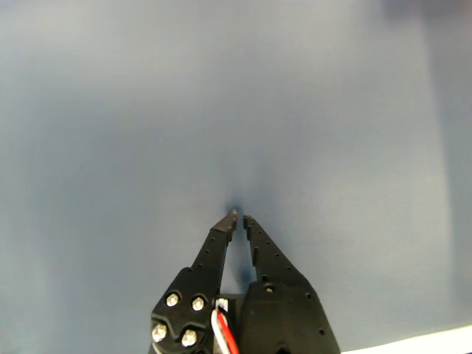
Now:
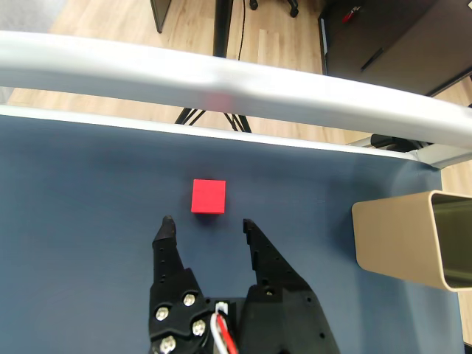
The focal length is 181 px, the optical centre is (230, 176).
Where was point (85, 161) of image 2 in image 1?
out of view
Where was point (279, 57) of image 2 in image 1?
out of view
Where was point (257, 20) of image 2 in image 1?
out of view
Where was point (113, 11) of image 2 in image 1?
out of view
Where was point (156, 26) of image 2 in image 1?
out of view
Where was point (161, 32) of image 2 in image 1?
out of view
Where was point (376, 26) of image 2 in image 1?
out of view
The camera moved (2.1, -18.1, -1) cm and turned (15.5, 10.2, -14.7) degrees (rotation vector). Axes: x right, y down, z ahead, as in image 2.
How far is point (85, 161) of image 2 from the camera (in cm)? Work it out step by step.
In image 1: out of view, so can't triangulate
Depth by eye ≈ 19.8 cm
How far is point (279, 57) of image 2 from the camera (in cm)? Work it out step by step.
In image 1: out of view, so can't triangulate
Depth by eye ≈ 135.4 cm
